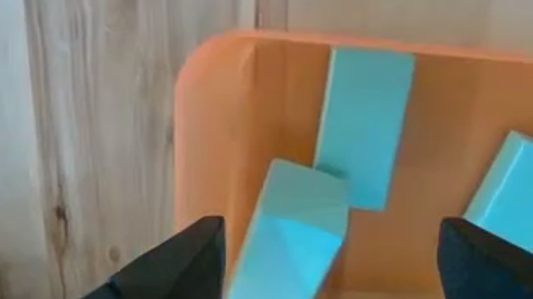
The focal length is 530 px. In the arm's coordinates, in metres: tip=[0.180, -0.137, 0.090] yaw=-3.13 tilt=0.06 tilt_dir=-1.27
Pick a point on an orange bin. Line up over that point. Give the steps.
Orange bin: at (420, 49)
Spot straight below the gripper: (325, 134)
Gap right in the picture ≈ 0.036 m
Gap up in the picture ≈ 0.030 m
Picture right, in the arm's axes = (cos(yaw), sin(yaw)) = (cos(-3.13), sin(-3.13)) = (-1.000, -0.012)
Picture up, in the arm's axes = (-sin(yaw), cos(yaw)) = (0.012, -1.000)
Move = gap right · picture right + gap up · picture up = 0.036 · (-1.000, -0.012) + 0.030 · (0.012, -1.000) = (-0.036, -0.030) m
New position = tip + move = (0.180, -0.137) + (-0.036, -0.030) = (0.144, -0.167) m
Distance to move = √((-0.036)² + (-0.030)²) = 0.047 m
Lined up before moving (within 0.02 m)? 0.047 ≥ 0.02, so no
